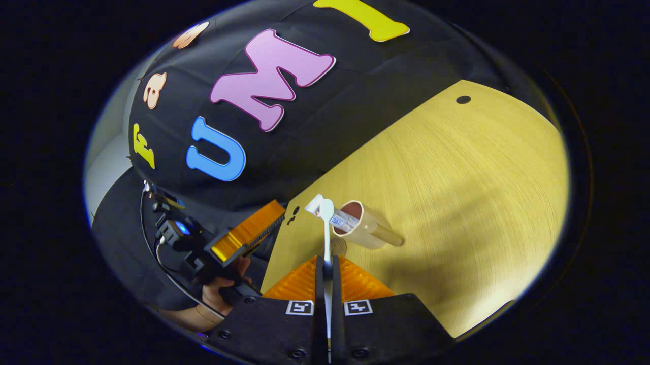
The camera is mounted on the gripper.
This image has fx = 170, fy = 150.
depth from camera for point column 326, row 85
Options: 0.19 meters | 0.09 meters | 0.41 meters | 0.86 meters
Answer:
0.41 meters
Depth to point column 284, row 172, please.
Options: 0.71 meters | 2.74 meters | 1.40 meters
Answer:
0.71 meters
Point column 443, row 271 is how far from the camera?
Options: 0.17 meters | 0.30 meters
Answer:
0.17 meters
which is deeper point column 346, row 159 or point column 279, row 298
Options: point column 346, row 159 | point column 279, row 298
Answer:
point column 346, row 159
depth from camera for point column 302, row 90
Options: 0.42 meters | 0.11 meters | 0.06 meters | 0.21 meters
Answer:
0.42 meters
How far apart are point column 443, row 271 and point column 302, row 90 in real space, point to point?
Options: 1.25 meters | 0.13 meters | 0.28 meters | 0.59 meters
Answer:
0.59 meters
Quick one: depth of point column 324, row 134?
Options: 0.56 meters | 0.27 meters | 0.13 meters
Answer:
0.56 meters
